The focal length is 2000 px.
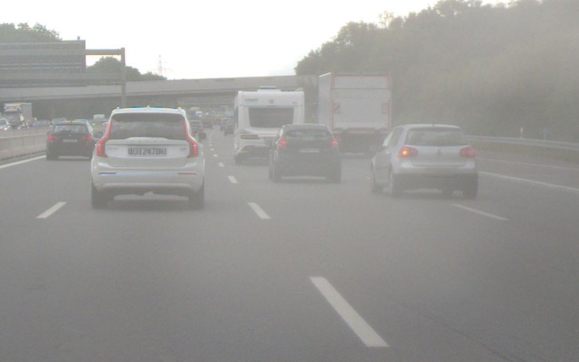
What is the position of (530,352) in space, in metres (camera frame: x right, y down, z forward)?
(1.60, 1.13, 13.39)

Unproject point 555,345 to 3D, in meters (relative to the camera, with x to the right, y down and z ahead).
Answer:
(1.83, 1.12, 13.88)

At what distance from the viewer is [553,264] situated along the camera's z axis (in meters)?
21.7

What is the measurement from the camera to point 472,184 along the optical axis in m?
38.8

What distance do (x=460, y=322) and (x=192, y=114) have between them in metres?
17.2

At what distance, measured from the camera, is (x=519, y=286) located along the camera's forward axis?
18883mm

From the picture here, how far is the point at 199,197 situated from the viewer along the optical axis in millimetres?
32479

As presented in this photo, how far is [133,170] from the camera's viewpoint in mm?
32171

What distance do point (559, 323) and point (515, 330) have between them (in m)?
0.60

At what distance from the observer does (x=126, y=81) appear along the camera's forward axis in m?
32.1

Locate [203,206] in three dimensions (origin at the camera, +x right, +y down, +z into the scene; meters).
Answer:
(-1.38, 0.42, 32.27)

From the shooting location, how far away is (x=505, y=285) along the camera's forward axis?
18.9 metres

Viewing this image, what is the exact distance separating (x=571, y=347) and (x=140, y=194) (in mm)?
19649

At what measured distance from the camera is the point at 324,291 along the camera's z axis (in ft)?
58.9

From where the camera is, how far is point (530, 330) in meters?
15.0

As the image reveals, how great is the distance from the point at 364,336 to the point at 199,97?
18.5 meters
